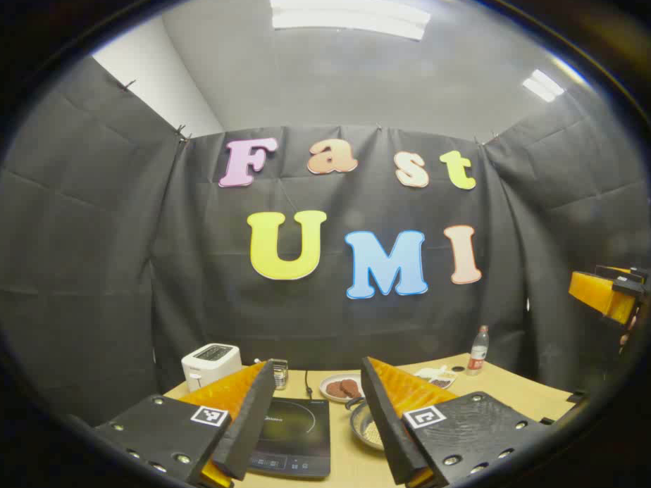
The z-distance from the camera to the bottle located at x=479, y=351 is 23.6 inches.
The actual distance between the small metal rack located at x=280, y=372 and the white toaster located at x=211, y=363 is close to 10.6 inches.
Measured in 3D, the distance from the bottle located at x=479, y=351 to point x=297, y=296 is 31.1 inches.
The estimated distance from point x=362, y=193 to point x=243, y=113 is 86.9 inches.
